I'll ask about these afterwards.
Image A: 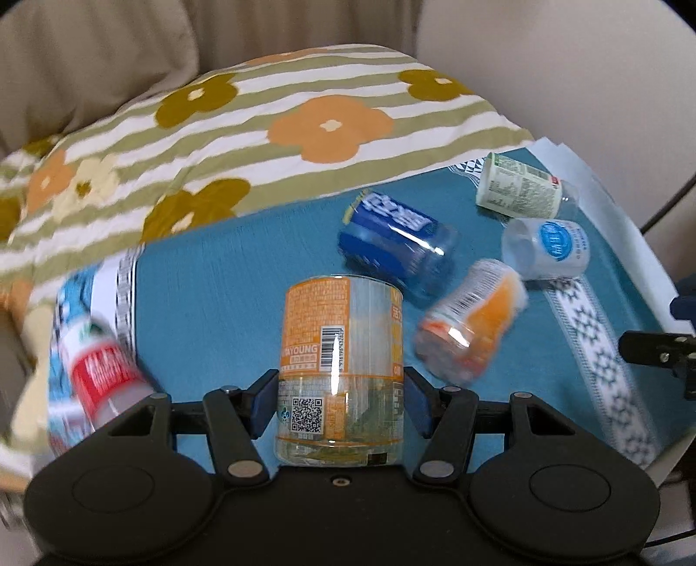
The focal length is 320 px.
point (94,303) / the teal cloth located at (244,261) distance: 180 millimetres.
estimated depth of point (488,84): 828 millimetres.
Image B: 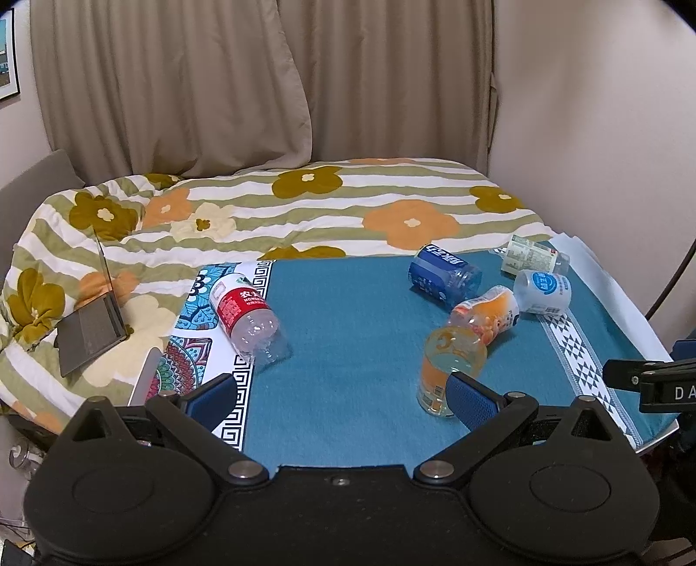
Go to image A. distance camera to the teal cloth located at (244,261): 298 millimetres.
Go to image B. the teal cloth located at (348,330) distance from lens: 412 millimetres.
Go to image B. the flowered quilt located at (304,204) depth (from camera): 1049 millimetres.
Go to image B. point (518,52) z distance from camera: 896 millimetres.
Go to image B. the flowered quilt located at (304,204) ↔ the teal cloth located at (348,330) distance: 743 millimetres.
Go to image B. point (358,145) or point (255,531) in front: Point (255,531).
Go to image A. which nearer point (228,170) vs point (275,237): Point (275,237).
